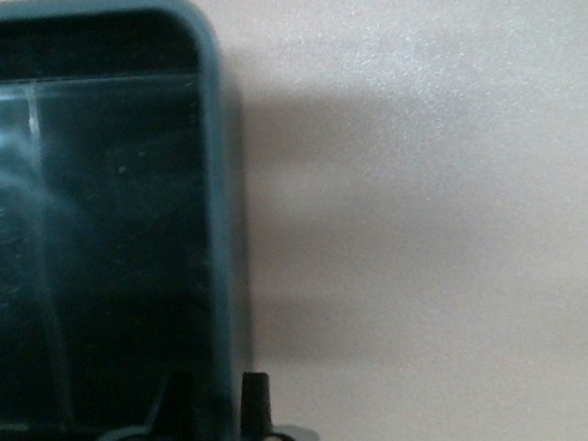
Locate the box with one point. (x=7, y=288)
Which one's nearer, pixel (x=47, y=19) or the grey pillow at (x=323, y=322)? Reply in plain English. I can't spot any grey pillow.
